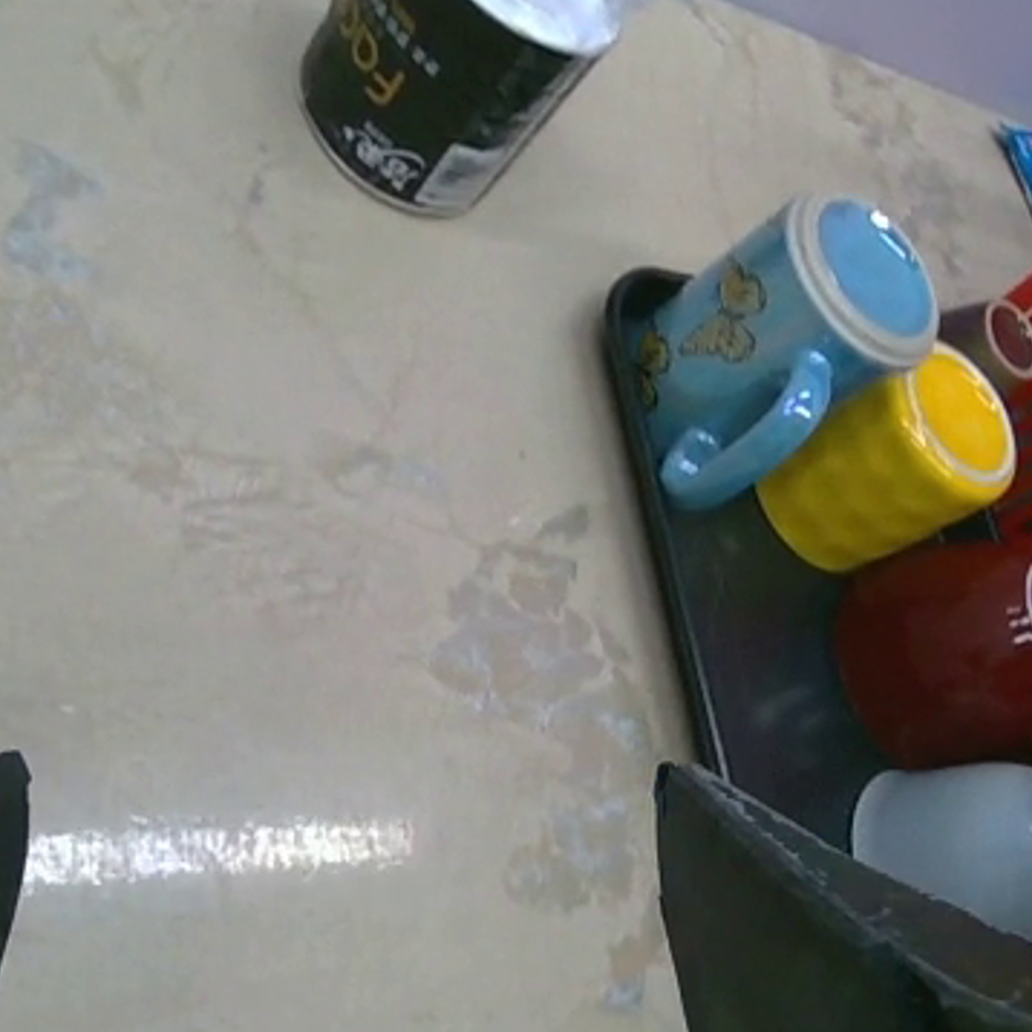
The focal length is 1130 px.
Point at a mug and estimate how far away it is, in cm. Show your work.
Location: (820, 304)
Edges: (648, 434), (908, 242)
Size in pixels = sqrt((908 - 648)^2 + (434 - 242)^2) = 323 px
Physical size ≈ 13.0 cm
Depth = focal length * physical size / size in pixels = 1130 * 13.0 / 323 = 45.5 cm
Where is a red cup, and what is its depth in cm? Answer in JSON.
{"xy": [972, 644], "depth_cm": 48.6}
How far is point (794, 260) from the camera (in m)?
0.43
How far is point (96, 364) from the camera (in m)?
0.40
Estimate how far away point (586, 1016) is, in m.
0.40
